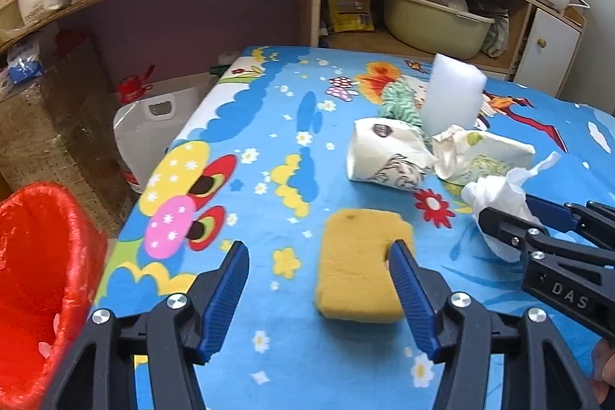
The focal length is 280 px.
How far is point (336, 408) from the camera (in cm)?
11.0
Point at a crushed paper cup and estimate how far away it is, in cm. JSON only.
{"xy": [386, 156], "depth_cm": 18.8}
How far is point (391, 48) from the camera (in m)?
0.515
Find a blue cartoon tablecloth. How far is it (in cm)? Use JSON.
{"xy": [276, 133], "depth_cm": 26.3}
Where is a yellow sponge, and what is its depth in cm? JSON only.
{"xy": [359, 267], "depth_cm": 14.0}
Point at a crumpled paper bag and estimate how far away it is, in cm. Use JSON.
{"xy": [479, 156], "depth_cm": 21.0}
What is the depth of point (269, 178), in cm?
22.3
